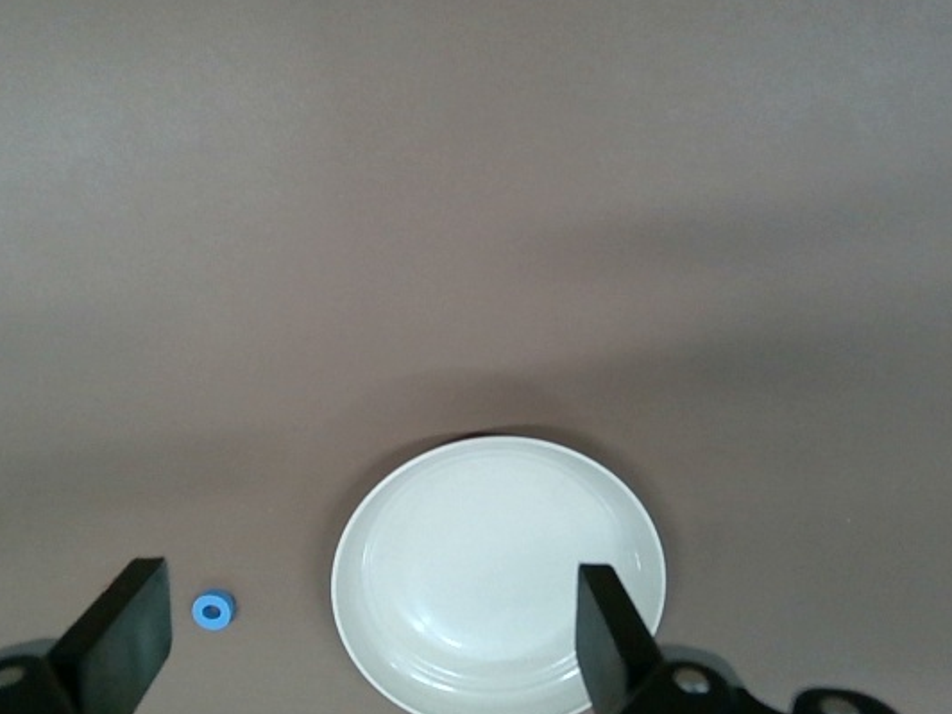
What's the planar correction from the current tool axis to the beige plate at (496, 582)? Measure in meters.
Right by 0.058 meters, then down by 0.129 meters.
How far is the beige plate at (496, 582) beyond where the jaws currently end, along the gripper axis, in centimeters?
25.2 centimeters.
